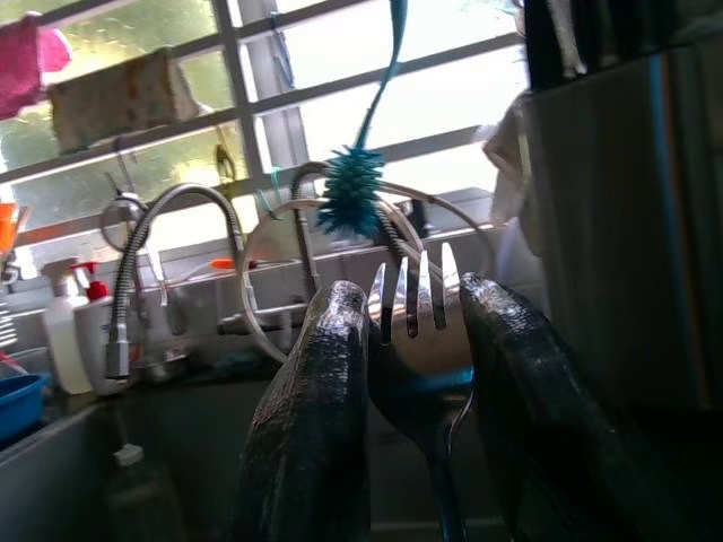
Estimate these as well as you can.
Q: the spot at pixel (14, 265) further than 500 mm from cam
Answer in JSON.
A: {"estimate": true}
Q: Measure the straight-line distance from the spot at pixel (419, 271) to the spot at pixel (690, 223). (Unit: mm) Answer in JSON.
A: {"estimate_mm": 256}
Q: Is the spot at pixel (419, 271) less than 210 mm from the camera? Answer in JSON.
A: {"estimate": true}
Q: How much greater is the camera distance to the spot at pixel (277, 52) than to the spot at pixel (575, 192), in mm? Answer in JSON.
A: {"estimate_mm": 330}
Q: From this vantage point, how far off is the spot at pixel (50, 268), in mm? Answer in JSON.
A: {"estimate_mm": 689}
